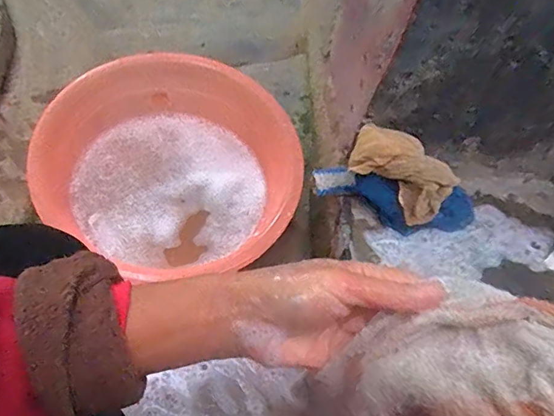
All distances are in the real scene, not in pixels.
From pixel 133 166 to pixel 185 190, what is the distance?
4.58 inches

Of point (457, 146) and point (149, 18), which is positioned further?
point (149, 18)

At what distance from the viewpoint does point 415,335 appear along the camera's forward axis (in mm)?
283

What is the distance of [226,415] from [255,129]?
0.512 meters

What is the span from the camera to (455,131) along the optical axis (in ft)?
2.550

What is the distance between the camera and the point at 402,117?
73.5 cm

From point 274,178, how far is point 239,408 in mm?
397

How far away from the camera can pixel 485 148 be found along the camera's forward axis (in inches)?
32.02

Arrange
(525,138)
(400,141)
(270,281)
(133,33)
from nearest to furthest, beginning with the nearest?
(270,281)
(400,141)
(525,138)
(133,33)

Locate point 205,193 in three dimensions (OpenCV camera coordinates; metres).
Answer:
(-0.134, -0.025, 0.854)

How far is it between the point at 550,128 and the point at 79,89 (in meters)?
0.767

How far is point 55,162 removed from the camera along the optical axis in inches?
30.80

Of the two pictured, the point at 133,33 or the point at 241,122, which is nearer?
the point at 241,122

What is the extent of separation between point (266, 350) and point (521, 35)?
555mm

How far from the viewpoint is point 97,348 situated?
10.74 inches

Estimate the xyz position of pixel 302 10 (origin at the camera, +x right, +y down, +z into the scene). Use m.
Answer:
(0.054, -0.482, 1.213)

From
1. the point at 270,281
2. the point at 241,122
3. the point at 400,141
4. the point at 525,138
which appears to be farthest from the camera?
the point at 241,122

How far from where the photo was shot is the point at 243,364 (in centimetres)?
74.1

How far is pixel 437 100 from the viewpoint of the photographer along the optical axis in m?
0.719

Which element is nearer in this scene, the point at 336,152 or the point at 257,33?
the point at 336,152

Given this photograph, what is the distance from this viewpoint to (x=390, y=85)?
69.3cm

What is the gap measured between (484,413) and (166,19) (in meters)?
1.214

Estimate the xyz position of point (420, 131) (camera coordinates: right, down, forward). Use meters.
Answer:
(0.213, -0.114, 0.765)
